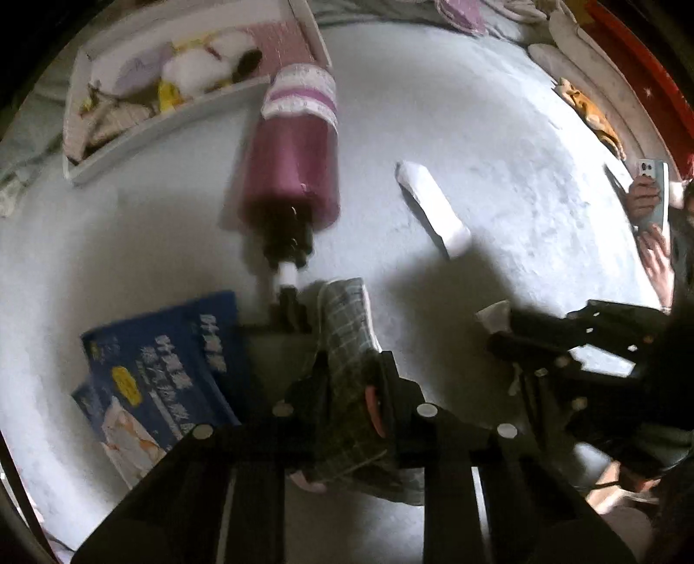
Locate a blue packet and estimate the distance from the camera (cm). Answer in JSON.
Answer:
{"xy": [161, 369], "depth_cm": 11.0}

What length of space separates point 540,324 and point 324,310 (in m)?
0.130

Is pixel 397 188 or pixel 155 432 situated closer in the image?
pixel 155 432

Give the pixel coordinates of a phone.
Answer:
(663, 187)

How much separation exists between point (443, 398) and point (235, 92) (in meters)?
0.273

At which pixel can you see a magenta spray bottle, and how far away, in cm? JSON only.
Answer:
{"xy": [295, 165], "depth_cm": 11.8}

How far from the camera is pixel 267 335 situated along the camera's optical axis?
0.139 m

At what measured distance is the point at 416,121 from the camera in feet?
0.650

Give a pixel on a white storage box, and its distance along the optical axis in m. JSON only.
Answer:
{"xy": [165, 126], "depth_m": 0.150}

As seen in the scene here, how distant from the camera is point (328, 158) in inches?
5.10

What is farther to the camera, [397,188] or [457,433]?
[397,188]

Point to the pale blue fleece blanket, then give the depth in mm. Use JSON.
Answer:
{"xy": [499, 130], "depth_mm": 218}

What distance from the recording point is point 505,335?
0.440 feet

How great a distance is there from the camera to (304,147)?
4.79 inches

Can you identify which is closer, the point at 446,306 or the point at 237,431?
the point at 237,431

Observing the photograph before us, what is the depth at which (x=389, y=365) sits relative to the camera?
102 mm

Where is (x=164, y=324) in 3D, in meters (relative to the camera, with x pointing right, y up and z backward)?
(-0.099, -0.018, -0.115)

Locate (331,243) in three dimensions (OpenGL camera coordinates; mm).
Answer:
(-13, 29, -158)

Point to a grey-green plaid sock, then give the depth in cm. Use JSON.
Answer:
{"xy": [347, 330], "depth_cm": 11.7}

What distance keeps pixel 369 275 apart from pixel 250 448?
0.117 metres

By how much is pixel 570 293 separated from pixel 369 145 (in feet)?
0.708

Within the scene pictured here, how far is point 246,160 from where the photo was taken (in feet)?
0.535

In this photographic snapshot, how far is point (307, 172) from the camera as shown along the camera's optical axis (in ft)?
0.394
